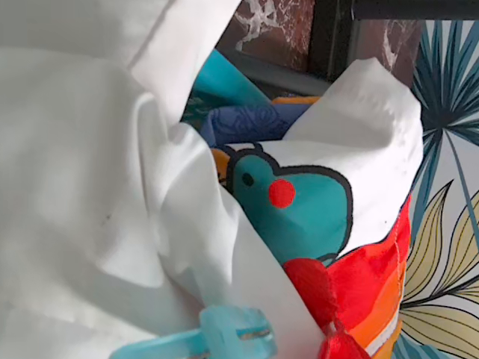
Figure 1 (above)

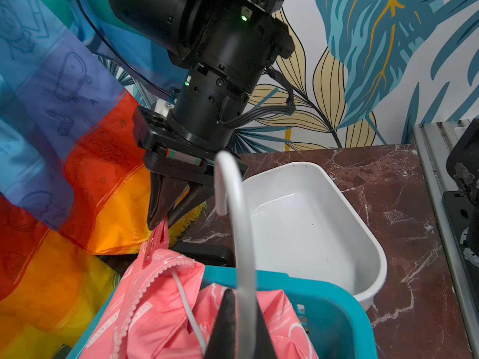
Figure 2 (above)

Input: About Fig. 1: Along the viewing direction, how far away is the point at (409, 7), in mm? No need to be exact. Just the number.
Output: 449
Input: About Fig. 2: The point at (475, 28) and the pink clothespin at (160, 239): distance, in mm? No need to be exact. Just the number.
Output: 581
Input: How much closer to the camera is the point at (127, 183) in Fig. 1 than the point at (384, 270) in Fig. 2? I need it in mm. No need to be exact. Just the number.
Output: 88
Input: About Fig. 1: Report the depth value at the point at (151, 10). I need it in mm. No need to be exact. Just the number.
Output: 165
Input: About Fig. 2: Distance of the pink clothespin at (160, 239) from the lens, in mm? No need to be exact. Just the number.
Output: 207
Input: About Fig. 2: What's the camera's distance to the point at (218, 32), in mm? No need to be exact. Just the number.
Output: 160
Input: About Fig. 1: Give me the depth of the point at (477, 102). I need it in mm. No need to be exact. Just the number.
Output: 800
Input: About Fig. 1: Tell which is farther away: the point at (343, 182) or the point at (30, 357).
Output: point at (343, 182)
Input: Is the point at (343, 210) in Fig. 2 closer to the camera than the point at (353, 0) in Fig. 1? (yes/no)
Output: Yes.
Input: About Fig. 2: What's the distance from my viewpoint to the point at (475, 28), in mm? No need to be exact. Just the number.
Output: 364
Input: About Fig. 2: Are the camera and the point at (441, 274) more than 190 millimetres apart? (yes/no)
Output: Yes.
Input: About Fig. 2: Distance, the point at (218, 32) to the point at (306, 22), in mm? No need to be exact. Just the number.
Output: 388
